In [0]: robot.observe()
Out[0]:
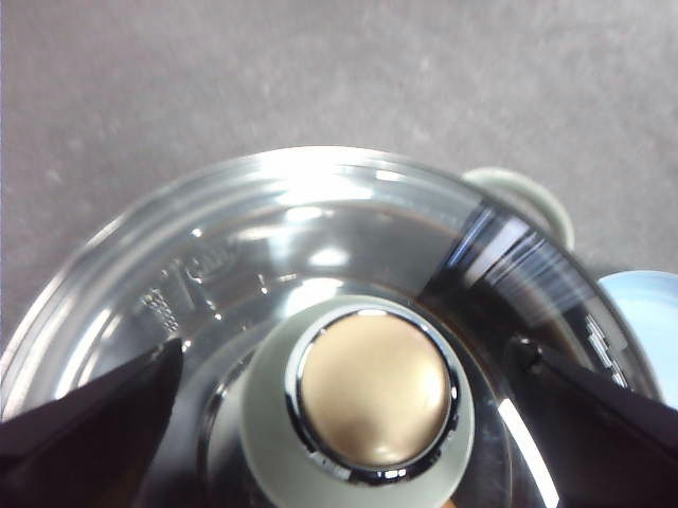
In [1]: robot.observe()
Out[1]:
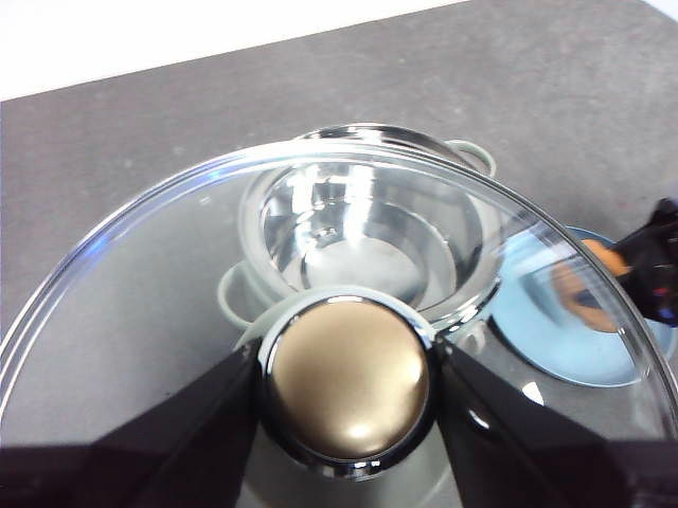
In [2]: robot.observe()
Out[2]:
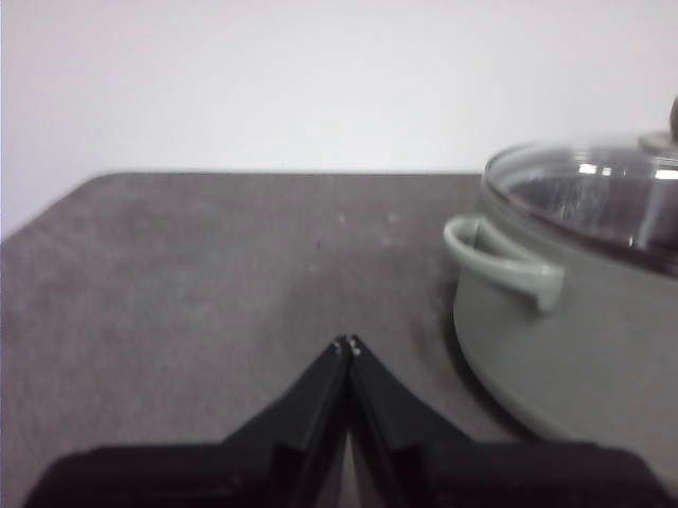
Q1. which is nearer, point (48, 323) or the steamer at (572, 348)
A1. The steamer at (572, 348)

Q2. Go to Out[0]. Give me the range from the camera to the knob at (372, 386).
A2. 126 mm

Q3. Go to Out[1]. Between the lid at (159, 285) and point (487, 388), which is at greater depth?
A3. The lid at (159, 285)

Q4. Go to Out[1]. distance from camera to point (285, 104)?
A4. 728 mm

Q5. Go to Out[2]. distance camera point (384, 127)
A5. 761 mm

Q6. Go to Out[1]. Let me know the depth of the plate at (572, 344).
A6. 507 mm

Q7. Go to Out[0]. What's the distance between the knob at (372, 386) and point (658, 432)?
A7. 64 mm

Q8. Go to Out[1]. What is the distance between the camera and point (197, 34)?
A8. 757 mm

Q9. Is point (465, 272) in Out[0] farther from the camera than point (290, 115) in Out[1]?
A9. No

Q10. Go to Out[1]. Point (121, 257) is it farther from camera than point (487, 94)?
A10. No

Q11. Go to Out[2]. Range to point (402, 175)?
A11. 768 mm

